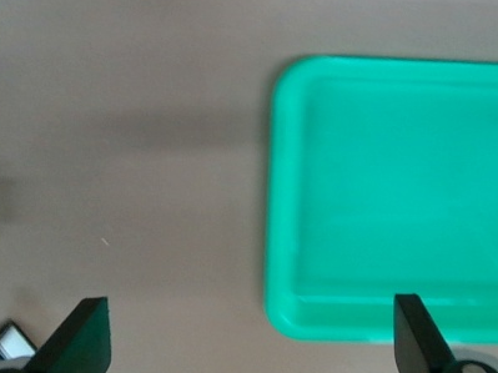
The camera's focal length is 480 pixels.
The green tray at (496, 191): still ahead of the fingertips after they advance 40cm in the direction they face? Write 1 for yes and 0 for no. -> 0
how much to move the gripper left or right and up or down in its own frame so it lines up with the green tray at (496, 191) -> 20.3cm to the right and 2.8cm down
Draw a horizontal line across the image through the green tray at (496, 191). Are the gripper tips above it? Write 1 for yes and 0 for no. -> 0
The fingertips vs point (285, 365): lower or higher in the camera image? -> higher
